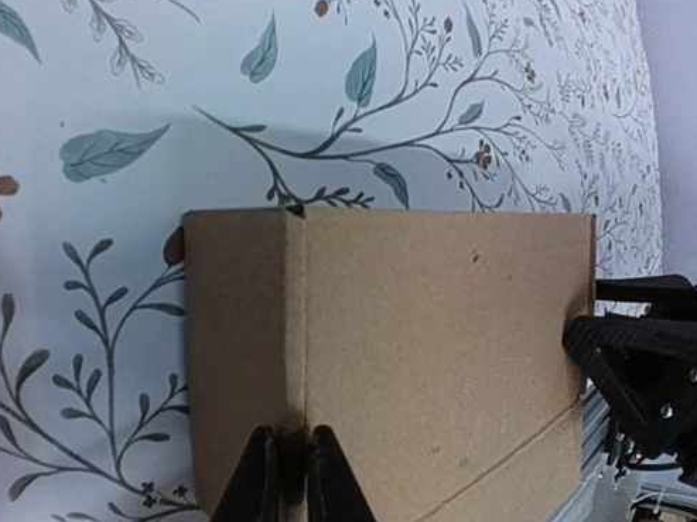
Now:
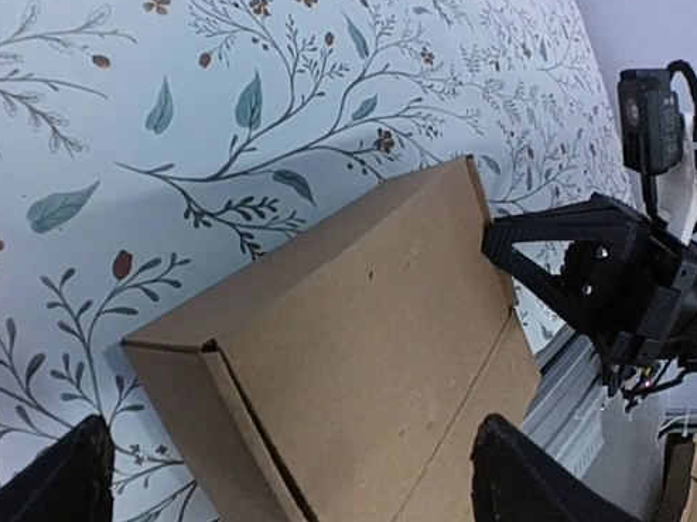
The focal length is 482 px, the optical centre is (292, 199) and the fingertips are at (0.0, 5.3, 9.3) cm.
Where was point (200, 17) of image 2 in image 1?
out of view
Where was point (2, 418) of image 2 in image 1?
out of view
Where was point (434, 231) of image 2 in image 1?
[543, 263]
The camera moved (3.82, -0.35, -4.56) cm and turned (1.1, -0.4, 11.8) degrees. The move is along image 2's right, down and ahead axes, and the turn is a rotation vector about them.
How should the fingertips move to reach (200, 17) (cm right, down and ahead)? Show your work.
Match in image 1: out of view, so can't triangulate
Depth ~ 21.8 cm
Right of the camera ~ -4.4 cm
Down from the camera ~ -8.7 cm
From the fingertips = (right, down, depth) - fingertips = (-4.4, -8.7, 21.8) - (0.0, 5.3, 9.3) = (-4.4, -14.0, 12.5) cm
Between the fingers? no
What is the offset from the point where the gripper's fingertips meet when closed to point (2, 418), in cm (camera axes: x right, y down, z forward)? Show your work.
Match in image 1: out of view, so can't triangulate
Depth ~ 13.9 cm
Right of the camera ~ -10.4 cm
Down from the camera ~ 7.8 cm
From the fingertips = (right, down, depth) - fingertips = (-10.4, 7.8, 13.9) - (0.0, 5.3, 9.3) = (-10.4, 2.5, 4.6) cm
Between the fingers? no
